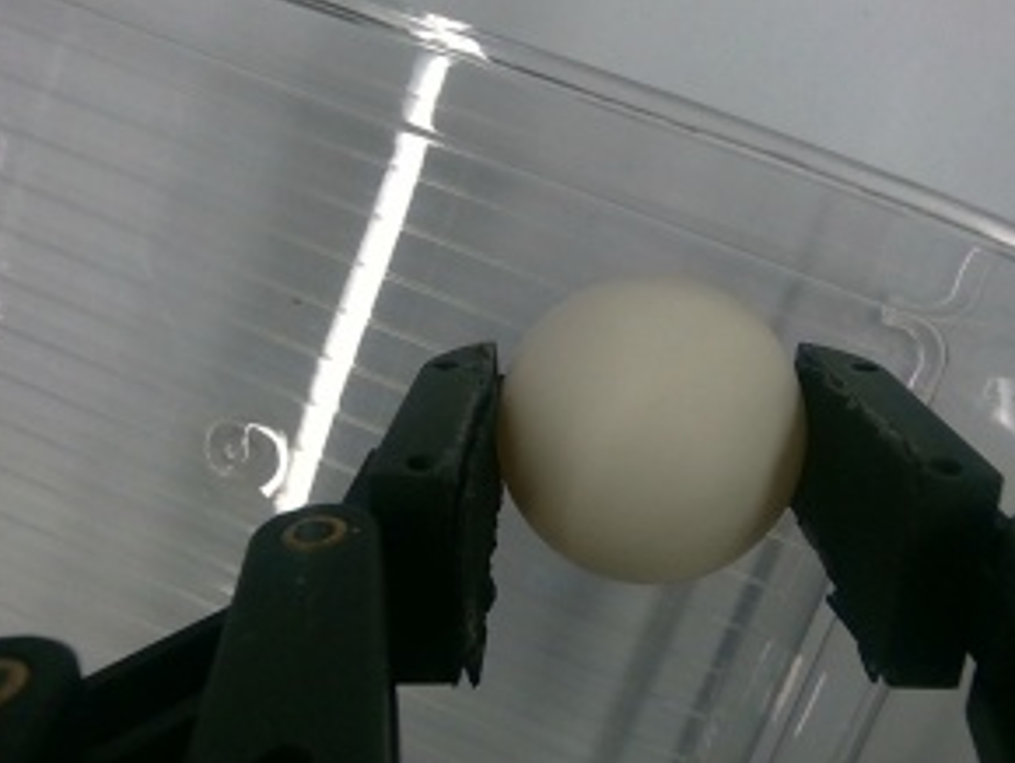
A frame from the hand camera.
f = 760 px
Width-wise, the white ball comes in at 1.3 in.
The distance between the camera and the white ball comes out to 3.0 in.
